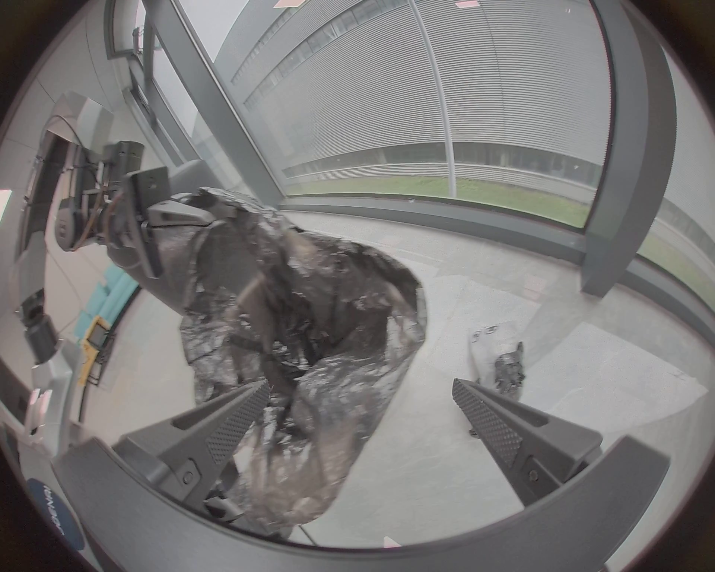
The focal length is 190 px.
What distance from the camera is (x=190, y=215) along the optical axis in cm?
12.1

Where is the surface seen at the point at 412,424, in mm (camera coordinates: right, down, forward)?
(94, 230, 274)

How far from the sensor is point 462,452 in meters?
0.216

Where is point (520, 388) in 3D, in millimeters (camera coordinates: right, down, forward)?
(223, 137, 192)

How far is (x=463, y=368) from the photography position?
30.5cm

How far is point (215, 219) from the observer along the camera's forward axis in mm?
137

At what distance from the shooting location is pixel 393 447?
0.256m

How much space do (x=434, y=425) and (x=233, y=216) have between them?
1.274 feet

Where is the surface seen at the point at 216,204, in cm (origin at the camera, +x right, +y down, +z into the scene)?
(-11.8, -7.0, 13.2)

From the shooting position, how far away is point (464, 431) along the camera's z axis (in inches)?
9.30

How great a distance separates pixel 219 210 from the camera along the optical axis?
135 mm

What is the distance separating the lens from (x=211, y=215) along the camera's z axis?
13.5 centimetres

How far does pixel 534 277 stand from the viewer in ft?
1.106
